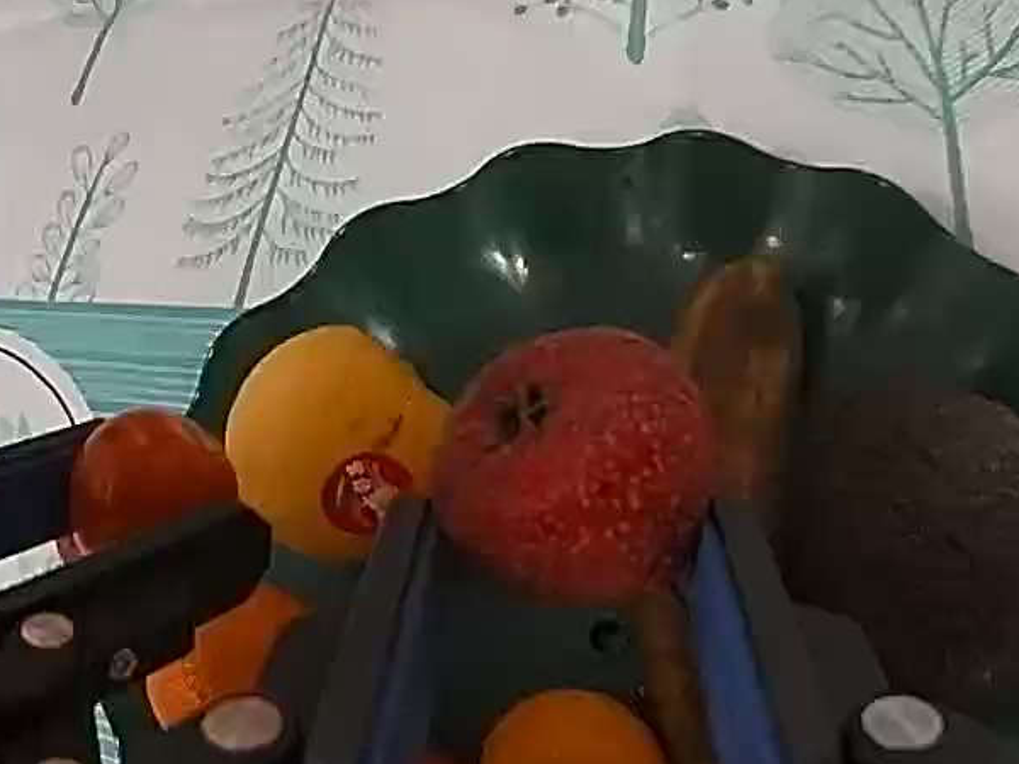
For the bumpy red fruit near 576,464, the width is 1.2 in.
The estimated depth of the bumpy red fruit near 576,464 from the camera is 4.3 in.
